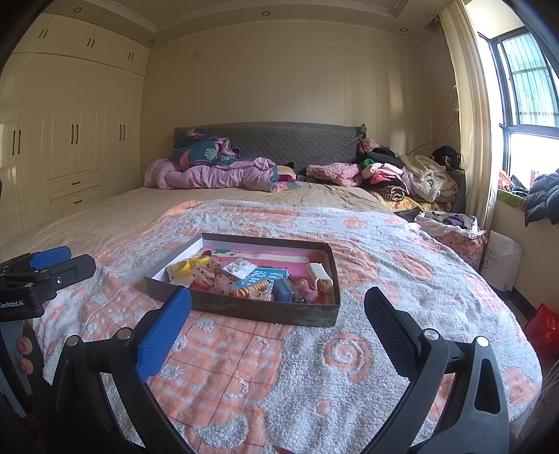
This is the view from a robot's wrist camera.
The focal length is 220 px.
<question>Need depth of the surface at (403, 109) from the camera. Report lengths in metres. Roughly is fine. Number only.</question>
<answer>1.95</answer>
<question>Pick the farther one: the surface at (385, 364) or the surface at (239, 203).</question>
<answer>surface at (239, 203)</answer>
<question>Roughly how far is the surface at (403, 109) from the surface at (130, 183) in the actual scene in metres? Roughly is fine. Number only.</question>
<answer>3.69</answer>
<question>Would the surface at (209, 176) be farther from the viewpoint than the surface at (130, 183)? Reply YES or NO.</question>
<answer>NO</answer>
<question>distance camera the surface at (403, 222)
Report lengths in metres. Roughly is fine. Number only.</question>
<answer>0.78</answer>
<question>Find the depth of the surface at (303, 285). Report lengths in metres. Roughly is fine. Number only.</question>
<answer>0.31</answer>
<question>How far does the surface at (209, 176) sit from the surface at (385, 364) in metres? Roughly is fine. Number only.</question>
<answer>1.55</answer>
